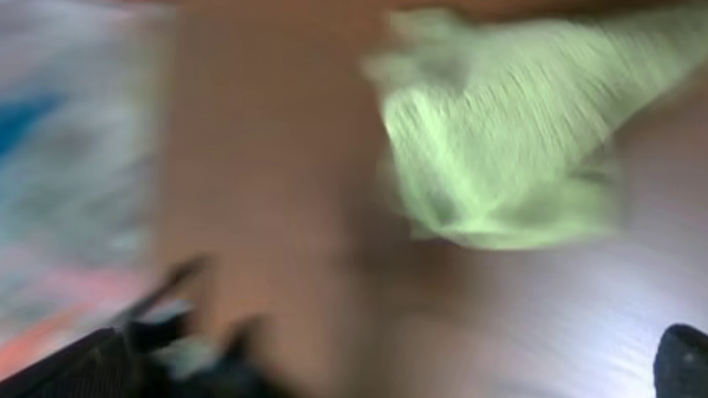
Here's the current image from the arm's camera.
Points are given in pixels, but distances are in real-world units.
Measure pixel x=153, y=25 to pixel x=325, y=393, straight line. around 677 mm
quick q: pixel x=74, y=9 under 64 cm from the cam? no
